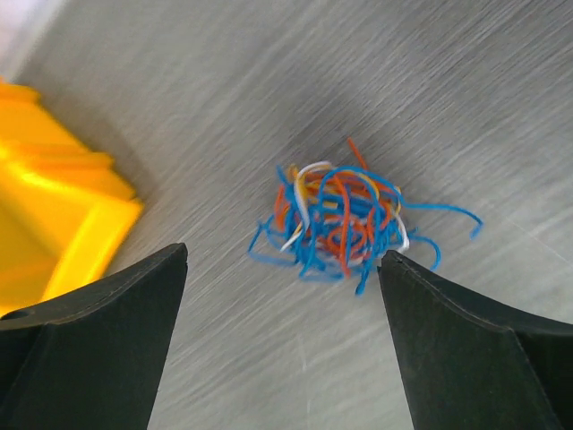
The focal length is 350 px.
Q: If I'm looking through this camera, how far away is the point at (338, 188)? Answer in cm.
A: 20.1 cm
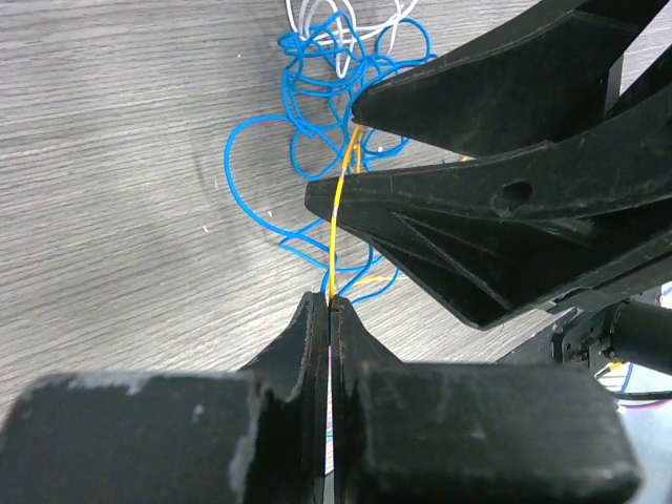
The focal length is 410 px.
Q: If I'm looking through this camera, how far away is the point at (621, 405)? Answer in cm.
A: 47.3 cm
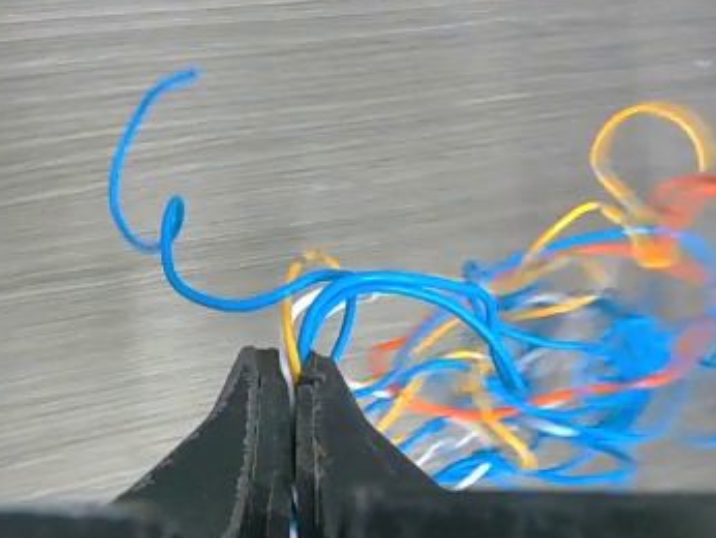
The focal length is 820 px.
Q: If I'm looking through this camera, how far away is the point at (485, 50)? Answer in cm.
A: 37.8 cm
